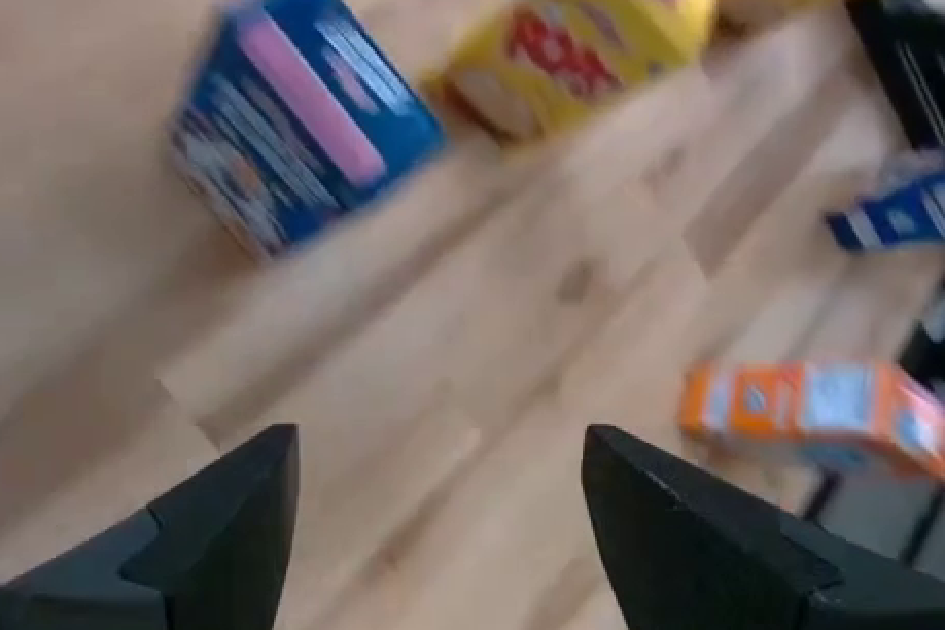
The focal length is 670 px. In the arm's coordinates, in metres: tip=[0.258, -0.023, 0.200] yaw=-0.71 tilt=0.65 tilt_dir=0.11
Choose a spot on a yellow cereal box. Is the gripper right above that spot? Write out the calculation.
Yellow cereal box: pixel (606, 23)
Where the gripper would land: (192, 432)
Offset right in the image ~ 0.147 m
Offset up in the image ~ 0.174 m
Image right, in the arm's axes = (cos(yaw), sin(yaw)) = (cos(-0.71), sin(-0.71)) = (0.758, -0.652)
Image up, in the arm's axes = (-sin(yaw), cos(yaw)) = (0.652, 0.758)
Move = offset right * image right + offset up * image up = 0.147 * (0.758, -0.652) + 0.174 * (0.652, 0.758) = (0.225, 0.036) m
Target = tip + move = (0.258, -0.023) + (0.225, 0.036) = (0.483, 0.013) m
Length of the move = sqrt(0.225**2 + 0.036**2) = 0.228 m
Lined up (within 0.02 m)? 0.228 >= 0.02, so no
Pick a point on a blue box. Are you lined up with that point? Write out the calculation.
Blue box: pixel (305, 128)
Where the gripper would land: (192, 432)
Offset right in the image ~ 0.007 m
Offset up in the image ~ 0.093 m
Image right, in the arm's axes = (cos(yaw), sin(yaw)) = (cos(-0.71), sin(-0.71)) = (0.758, -0.652)
Image up, in the arm's axes = (-sin(yaw), cos(yaw)) = (0.652, 0.758)
Move = offset right * image right + offset up * image up = 0.007 * (0.758, -0.652) + 0.093 * (0.652, 0.758) = (0.066, 0.066) m
Target = tip + move = (0.258, -0.023) + (0.066, 0.066) = (0.324, 0.043) m
Length of the move = sqrt(0.066**2 + 0.066**2) = 0.093 m
Lined up (within 0.02 m)? 0.093 >= 0.02, so no
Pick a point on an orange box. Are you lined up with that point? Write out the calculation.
Orange box: pixel (849, 416)
Where the gripper would land: (192, 432)
Offset right in the image ~ 0.309 m
Offset up in the image ~ 0.004 m
Image right, in the arm's axes = (cos(yaw), sin(yaw)) = (cos(-0.71), sin(-0.71)) = (0.758, -0.652)
Image up, in the arm's axes = (-sin(yaw), cos(yaw)) = (0.652, 0.758)
Move = offset right * image right + offset up * image up = 0.309 * (0.758, -0.652) + 0.004 * (0.652, 0.758) = (0.237, -0.198) m
Target = tip + move = (0.258, -0.023) + (0.237, -0.198) = (0.495, -0.221) m
Length of the move = sqrt(0.237**2 + (-0.198)**2) = 0.309 m
Lined up (within 0.02 m)? 0.309 >= 0.02, so no
